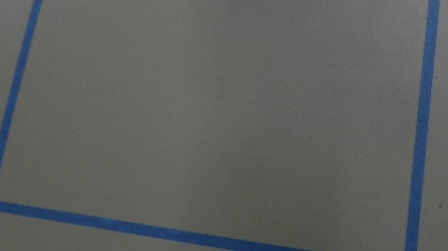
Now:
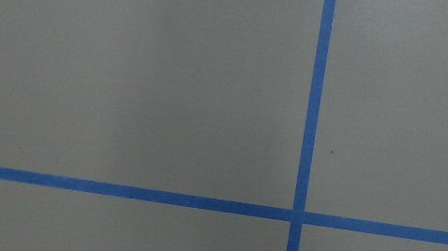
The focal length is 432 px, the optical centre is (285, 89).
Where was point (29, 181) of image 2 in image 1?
[146, 232]
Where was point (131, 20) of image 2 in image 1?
[241, 79]
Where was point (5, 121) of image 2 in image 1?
[125, 175]
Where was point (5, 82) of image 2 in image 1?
[126, 139]
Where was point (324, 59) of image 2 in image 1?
[427, 113]
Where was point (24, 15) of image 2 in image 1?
[145, 77]
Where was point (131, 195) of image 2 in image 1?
[242, 248]
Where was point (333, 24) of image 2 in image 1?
[433, 80]
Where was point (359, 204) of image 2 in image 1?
out of view
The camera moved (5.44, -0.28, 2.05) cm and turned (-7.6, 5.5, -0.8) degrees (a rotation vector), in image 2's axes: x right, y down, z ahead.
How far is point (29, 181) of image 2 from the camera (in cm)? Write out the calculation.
Same point in image 1: (146, 232)
Lens distortion: small
Without the rotation = (146, 232) rotated by (7.6, -5.5, 0.8) degrees = (103, 172)
Shift in x = 103 - 29 = 74 px
Pixels from centre = 103 - 285 = -182 px
Depth = (focal length × move right - pixels from centre × move ahead) / shift = (432 × 5.44 - (-182) × 2.05) / 74 = (2350.08 - (-373.1)) / 74 = 2723.18 / 74 = 36.8 cm
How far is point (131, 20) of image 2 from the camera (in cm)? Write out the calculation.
Same point in image 1: (241, 79)
Lens distortion: small
Without the rotation = (241, 79) rotated by (7.6, -5.5, 0.8) degrees = (198, 20)
Shift in x = 198 - 131 = 67 px
Pixels from centre = 198 - 285 = -87 px
Depth = (focal length × move right - pixels from centre × move ahead) / shift = (432 × 5.44 - (-87) × 2.05) / 67 = (2350.08 - (-178.35)) / 67 = 2528.43 / 67 = 37.7 cm
